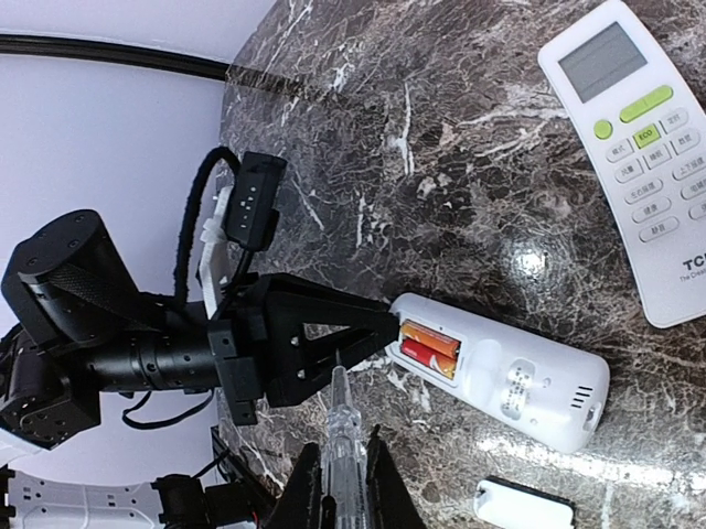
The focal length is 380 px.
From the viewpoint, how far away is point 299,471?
0.076 m

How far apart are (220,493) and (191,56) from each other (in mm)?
783

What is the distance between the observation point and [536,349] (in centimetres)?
15.0

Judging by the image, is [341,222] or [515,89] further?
[341,222]

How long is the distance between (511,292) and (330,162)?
0.204m

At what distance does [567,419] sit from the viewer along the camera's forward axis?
126 mm

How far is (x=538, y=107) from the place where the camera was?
0.542 feet

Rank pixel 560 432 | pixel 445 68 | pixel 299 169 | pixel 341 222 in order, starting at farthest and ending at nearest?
pixel 299 169 > pixel 341 222 > pixel 445 68 > pixel 560 432

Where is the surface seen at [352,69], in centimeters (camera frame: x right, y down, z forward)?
(0.9, -17.2, 30.4)

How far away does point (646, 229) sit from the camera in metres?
0.110

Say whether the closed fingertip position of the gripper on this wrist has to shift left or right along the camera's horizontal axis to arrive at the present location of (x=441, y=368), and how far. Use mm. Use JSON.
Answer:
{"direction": "right", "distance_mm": 52}

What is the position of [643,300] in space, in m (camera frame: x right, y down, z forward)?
(0.115, 0.013, 0.112)

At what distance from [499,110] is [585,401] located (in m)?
0.154

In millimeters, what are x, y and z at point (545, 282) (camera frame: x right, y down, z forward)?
(98, 8, 164)

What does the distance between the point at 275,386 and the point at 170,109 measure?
0.659 m

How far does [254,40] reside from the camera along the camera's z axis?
53.5 centimetres

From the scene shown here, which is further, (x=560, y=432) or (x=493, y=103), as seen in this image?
(x=493, y=103)

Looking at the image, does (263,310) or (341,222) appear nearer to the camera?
(263,310)

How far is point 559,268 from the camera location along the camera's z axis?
158mm

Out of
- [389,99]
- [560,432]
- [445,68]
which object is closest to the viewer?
[560,432]

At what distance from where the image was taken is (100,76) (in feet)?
1.878

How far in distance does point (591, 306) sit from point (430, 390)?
11.4 cm

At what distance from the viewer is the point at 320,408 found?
1.076ft

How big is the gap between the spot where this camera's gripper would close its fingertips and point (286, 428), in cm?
32.4

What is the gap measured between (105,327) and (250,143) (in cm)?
38.6

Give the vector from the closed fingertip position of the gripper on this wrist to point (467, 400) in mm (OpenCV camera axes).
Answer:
(63, 17, 82)

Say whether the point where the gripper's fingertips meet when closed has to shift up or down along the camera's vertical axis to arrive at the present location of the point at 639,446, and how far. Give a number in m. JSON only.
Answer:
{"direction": "down", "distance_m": 0.027}
